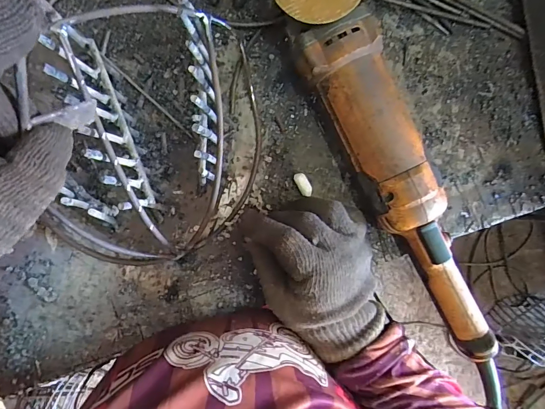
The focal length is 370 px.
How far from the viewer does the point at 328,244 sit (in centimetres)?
29.1

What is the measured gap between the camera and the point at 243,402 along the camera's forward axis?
0.24m

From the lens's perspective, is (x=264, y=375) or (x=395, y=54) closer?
(x=264, y=375)

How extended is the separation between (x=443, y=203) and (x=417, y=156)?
0.152 ft

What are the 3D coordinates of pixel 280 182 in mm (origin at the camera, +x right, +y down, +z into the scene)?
(8, -22, 364)

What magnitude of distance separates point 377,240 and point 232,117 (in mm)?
189

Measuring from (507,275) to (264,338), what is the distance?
121.6 cm

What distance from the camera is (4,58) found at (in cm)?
15.3

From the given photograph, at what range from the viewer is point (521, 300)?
119.6 centimetres

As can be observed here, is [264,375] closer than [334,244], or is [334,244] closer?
[264,375]

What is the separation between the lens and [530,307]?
118.4 centimetres

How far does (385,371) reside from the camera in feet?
0.97

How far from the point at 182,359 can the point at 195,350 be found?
0.038ft

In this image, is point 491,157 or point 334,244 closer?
point 334,244

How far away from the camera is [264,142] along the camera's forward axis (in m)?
0.37

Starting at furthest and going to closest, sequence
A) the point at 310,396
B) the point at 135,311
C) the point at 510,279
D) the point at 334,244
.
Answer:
the point at 510,279, the point at 135,311, the point at 334,244, the point at 310,396

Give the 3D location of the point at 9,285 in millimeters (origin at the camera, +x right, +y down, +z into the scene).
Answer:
(-248, 76, 346)

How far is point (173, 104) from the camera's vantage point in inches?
14.23

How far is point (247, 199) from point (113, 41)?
20.4 centimetres

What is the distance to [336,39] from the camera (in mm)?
295

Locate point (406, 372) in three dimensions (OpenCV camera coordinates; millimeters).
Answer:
(111, 138, 303)

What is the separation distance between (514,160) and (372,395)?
0.858 feet

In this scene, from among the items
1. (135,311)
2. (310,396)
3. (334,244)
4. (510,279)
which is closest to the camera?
(310,396)
